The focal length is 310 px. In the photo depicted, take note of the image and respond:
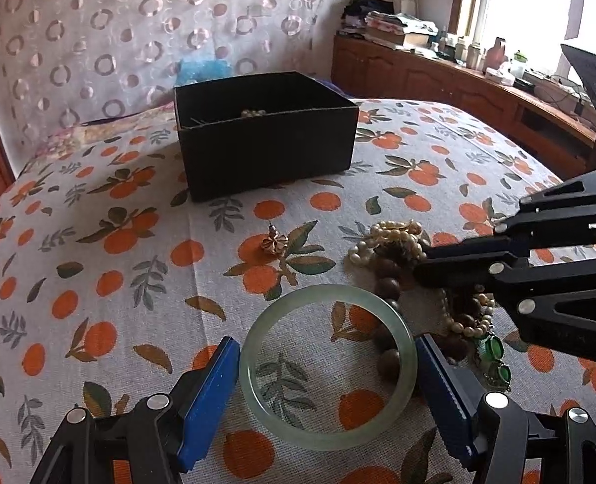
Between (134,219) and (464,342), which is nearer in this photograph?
(464,342)

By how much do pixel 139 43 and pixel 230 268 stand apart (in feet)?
6.71

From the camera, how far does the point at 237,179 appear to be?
208 millimetres

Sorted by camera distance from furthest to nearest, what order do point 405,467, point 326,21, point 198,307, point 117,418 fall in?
point 326,21 > point 198,307 > point 405,467 > point 117,418

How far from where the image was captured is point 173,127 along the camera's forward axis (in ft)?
1.03

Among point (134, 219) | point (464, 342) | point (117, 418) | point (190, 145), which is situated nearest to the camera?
point (117, 418)

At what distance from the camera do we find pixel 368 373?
12.3 cm

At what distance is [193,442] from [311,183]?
19.4cm

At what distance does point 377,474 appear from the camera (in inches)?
3.54

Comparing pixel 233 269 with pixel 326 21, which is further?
pixel 326 21

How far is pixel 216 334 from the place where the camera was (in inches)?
5.38

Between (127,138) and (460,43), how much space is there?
6.155 ft

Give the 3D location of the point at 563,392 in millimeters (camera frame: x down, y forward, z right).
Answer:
(81, 103, 144)

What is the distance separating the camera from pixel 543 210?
0.12m

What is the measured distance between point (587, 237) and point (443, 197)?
132 mm

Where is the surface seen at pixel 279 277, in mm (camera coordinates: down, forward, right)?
(19, 162, -10)

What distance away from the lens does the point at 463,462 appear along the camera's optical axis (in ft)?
0.17

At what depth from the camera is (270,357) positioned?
5.09 inches

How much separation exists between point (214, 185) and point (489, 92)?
1.40 m

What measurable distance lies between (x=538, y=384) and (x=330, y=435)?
0.380ft

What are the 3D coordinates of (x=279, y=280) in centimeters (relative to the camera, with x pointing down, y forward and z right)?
(2.1, 16.1, -1.0)

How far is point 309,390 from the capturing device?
4.65 inches
